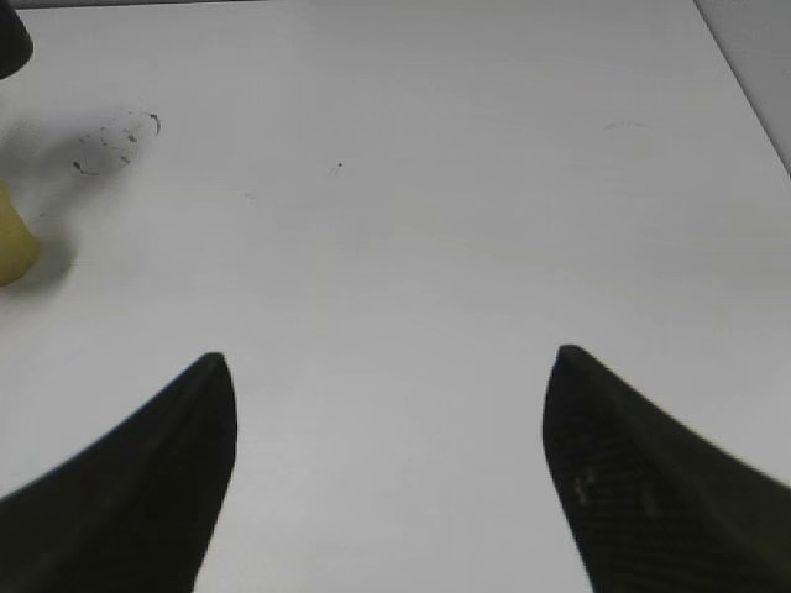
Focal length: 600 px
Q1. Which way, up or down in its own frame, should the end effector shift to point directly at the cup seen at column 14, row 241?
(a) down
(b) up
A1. a

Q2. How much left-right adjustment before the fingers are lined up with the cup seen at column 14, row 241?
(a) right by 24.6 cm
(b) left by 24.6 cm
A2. b

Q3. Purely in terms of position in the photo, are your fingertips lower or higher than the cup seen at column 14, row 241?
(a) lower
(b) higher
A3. a

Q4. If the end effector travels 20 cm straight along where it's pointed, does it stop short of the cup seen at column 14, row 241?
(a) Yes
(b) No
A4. a

